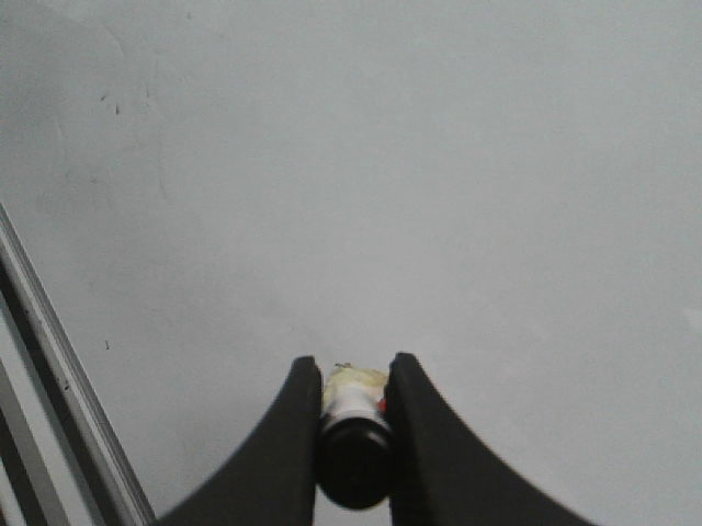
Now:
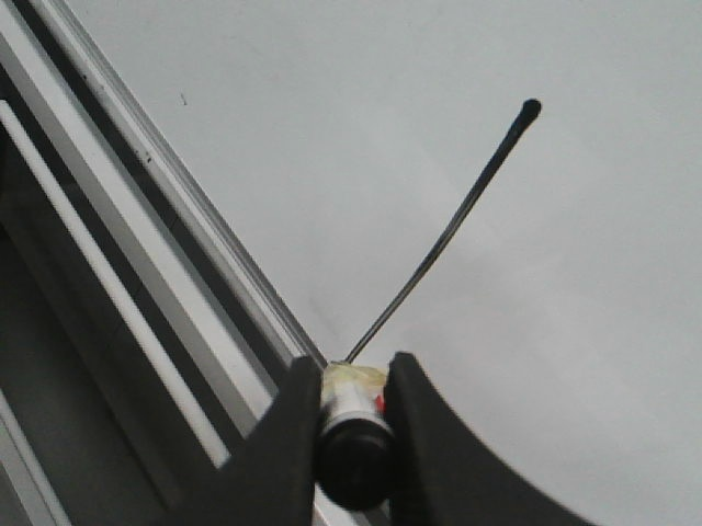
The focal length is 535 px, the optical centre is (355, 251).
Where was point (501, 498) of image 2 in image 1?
on the gripper
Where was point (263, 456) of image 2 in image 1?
on the gripper
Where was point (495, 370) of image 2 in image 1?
out of view
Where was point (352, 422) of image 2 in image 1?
on the gripper
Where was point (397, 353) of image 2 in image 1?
on the gripper
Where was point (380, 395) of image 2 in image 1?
on the gripper
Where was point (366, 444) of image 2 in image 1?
on the gripper
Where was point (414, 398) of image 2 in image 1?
on the gripper
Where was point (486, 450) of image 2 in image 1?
on the gripper
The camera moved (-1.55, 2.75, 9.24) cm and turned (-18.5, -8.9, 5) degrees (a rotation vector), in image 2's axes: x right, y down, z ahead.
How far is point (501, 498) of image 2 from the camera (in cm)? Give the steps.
In image 1: it moves with the camera, so can't triangulate
Estimated depth ≈ 6.5 cm
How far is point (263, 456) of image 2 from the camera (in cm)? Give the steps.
In image 1: it moves with the camera, so can't triangulate
Estimated depth ≈ 7.6 cm
